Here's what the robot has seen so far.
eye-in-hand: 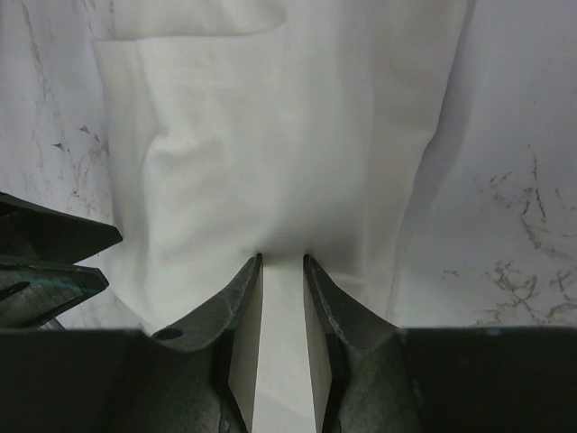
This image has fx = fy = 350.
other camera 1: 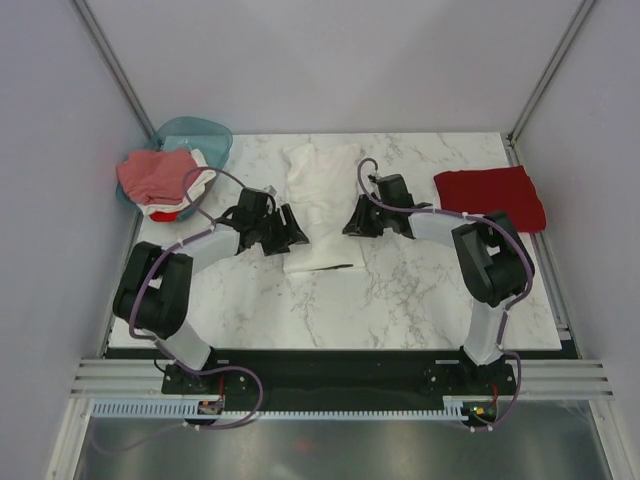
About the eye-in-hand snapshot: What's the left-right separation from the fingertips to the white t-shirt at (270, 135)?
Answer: Left 0.5 centimetres
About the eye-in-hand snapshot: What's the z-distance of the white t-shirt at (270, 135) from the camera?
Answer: 15.6 centimetres
